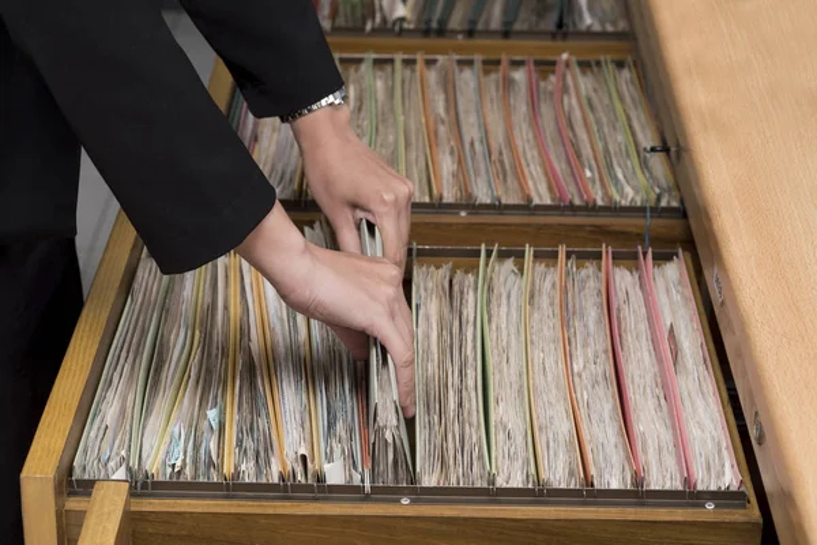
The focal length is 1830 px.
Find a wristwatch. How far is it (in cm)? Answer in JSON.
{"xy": [317, 105], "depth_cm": 150.7}
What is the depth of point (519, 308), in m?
1.484
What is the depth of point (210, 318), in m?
1.469
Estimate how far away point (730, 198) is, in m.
1.373
